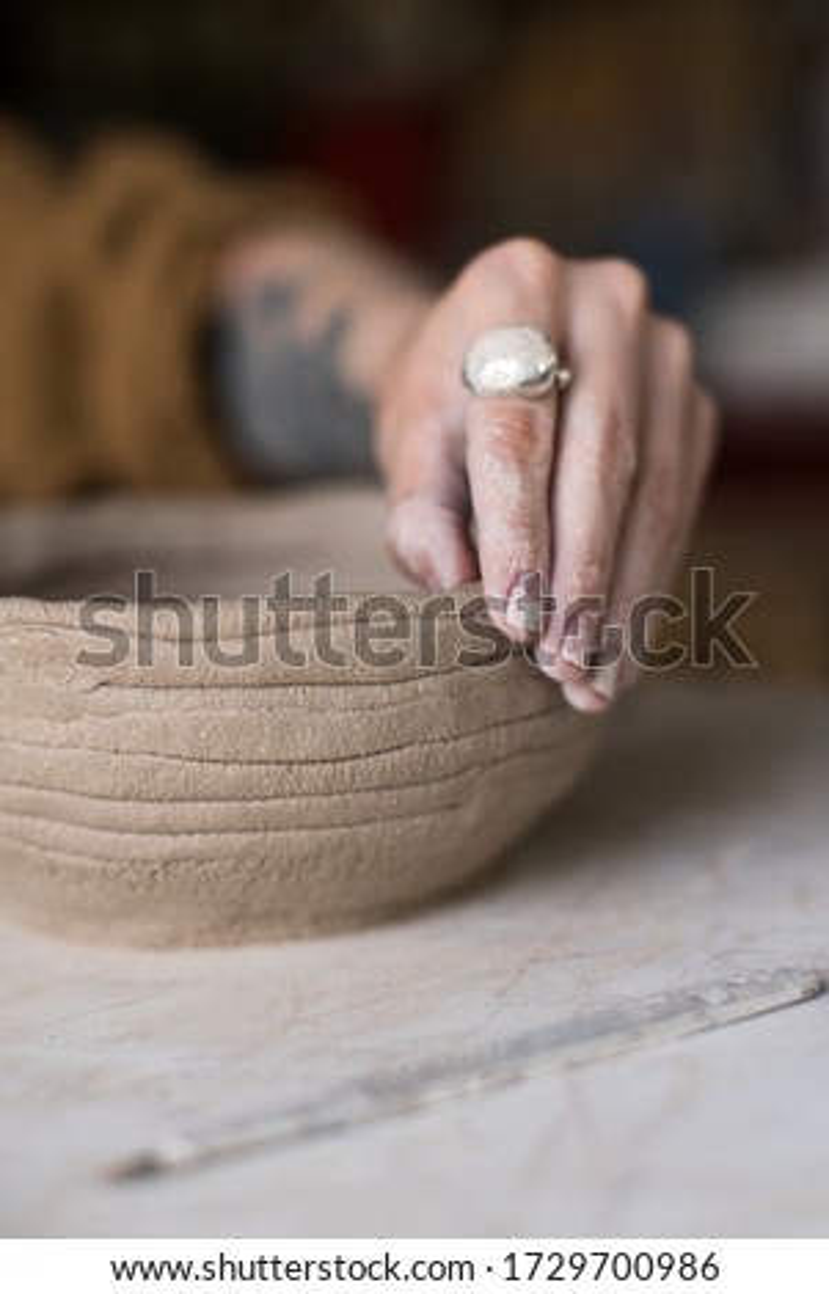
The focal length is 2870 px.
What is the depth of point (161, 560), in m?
0.76
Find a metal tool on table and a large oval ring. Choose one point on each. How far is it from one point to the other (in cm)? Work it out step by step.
Metal tool on table: pixel (480, 1069), depth: about 54.4 cm
Large oval ring: pixel (513, 364), depth: about 62.9 cm
Difference across the image: about 14.2 cm
Depth difference = 62.9 - 54.4 = 8.5 cm
Total distance = sqrt(difference across the image^2 + depth difference^2) = sqrt(14.2^2 + 8.5^2) = 16.5 cm
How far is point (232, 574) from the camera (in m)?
0.76
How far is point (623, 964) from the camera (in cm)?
60.0
